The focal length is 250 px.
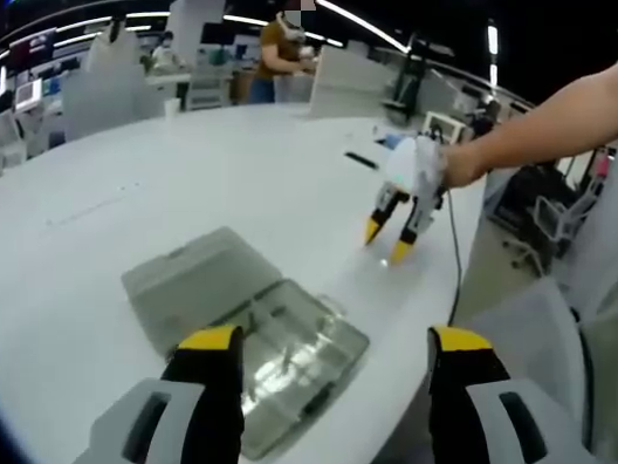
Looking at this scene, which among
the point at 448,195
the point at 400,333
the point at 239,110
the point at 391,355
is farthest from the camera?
the point at 239,110

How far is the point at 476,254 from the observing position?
2010 mm

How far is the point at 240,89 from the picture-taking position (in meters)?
2.964

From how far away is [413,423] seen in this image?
18.9 cm

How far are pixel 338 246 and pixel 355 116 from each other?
1237 mm

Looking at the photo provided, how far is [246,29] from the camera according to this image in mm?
2944

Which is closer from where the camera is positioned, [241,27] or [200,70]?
[200,70]

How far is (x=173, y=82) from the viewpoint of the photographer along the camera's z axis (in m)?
2.052

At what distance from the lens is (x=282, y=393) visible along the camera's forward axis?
208mm

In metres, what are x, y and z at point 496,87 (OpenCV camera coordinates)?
(3.704, -2.906, 3.280)

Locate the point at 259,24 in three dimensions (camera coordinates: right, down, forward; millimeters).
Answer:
(-925, -3415, 3005)

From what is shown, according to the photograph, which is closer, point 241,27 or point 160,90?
point 160,90

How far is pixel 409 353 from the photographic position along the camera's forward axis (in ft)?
0.861

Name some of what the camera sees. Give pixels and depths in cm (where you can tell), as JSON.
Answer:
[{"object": "white worktop", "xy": [179, 186], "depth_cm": 45.9}, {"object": "clear plastic box", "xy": [292, 361]}]

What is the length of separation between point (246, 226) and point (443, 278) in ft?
1.130

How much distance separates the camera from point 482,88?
3.455m

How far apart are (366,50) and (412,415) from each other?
5.383 m

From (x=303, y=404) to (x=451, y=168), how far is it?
34.1 centimetres
